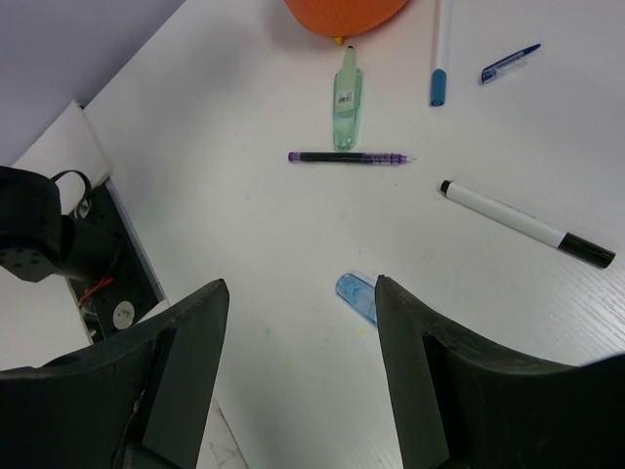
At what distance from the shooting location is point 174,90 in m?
0.488

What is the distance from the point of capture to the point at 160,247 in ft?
1.369

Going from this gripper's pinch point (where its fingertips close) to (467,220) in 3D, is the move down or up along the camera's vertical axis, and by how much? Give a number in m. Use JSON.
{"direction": "up", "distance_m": 0.032}

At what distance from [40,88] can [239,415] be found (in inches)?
20.98

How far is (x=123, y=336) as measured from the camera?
9.2 centimetres

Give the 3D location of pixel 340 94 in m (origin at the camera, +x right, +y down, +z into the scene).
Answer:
(0.024, -0.135, 0.362)

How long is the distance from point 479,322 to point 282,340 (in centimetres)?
15.6

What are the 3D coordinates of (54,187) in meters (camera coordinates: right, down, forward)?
(-0.248, -0.048, 0.364)

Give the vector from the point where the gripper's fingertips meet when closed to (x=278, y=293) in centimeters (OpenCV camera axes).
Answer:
(-2.6, 3.0, 19.2)

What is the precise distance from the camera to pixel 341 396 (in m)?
0.293

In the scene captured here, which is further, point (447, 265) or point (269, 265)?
point (269, 265)

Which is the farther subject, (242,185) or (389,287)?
(242,185)

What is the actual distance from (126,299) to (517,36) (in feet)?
1.469

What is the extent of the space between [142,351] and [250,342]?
268 mm

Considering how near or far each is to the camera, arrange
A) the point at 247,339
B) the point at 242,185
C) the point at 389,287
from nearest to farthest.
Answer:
the point at 389,287 < the point at 247,339 < the point at 242,185

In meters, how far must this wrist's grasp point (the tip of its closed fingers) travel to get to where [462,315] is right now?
0.172

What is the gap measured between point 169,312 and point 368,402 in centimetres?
21.9

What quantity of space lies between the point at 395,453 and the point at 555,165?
23.6 cm

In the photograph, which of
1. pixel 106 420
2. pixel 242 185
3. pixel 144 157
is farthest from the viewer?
pixel 144 157

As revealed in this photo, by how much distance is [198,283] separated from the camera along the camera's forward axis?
38.2 centimetres

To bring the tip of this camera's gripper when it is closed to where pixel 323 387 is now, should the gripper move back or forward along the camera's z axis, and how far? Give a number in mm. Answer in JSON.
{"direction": "forward", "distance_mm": 152}

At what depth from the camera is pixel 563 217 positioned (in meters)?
0.267

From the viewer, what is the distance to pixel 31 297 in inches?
19.22

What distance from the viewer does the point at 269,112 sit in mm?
409

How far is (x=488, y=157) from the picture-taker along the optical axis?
0.986 feet

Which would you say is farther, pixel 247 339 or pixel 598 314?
pixel 247 339

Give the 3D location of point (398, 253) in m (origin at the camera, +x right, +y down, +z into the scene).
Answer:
(0.067, 0.013, 0.307)
